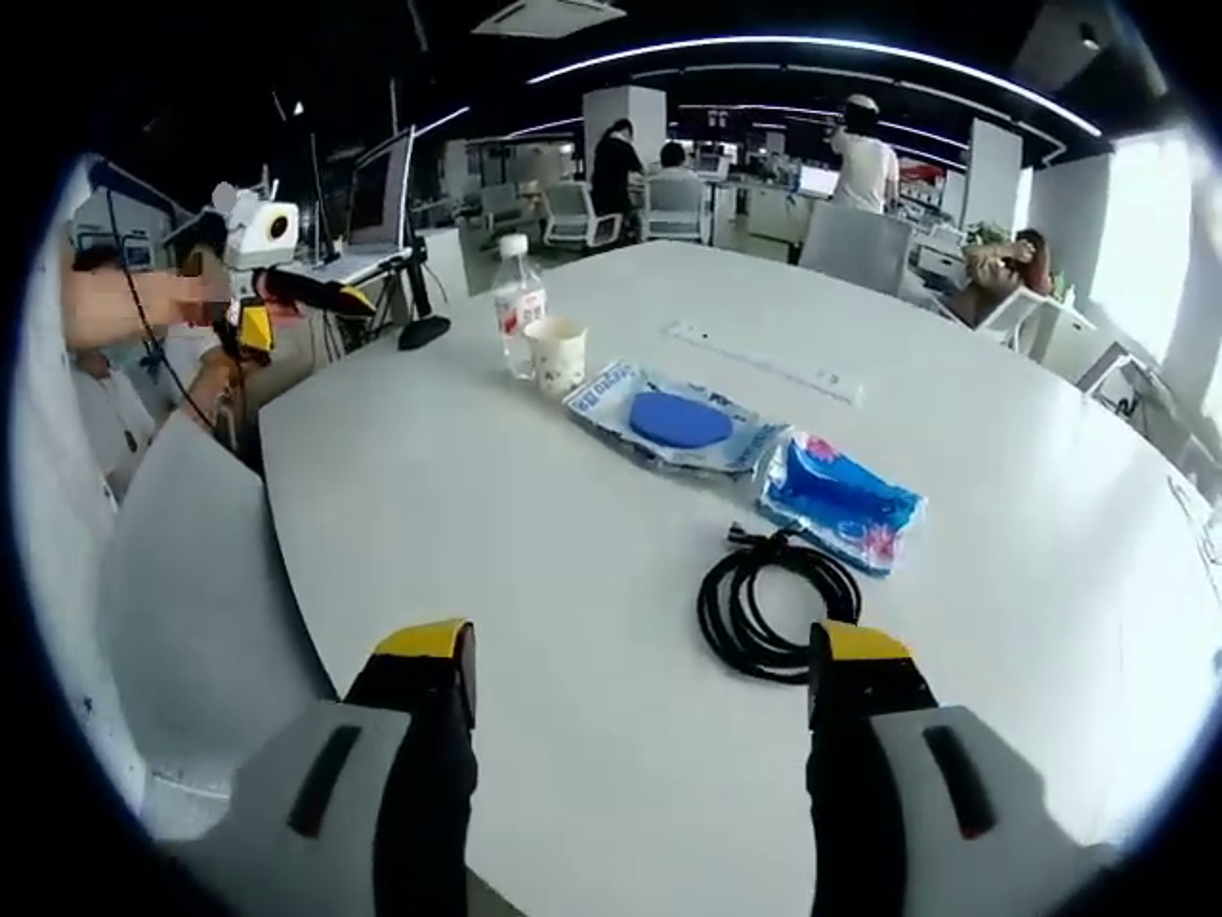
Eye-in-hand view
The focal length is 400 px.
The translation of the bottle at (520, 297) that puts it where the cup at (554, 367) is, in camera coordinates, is 0.04 m right, 0.08 m down and 0.00 m back.
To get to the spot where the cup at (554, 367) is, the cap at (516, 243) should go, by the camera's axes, 0.05 m right, 0.14 m down and 0.02 m forward.
